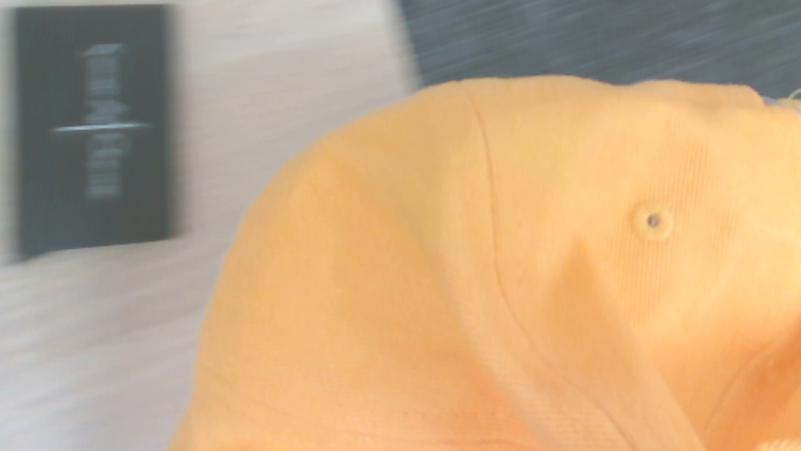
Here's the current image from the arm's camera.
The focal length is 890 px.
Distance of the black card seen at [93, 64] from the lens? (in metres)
The camera is 0.352 m from the black card seen at [93, 64].
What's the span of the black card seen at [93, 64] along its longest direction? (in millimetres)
I'd put the black card seen at [93, 64] at 93 mm.
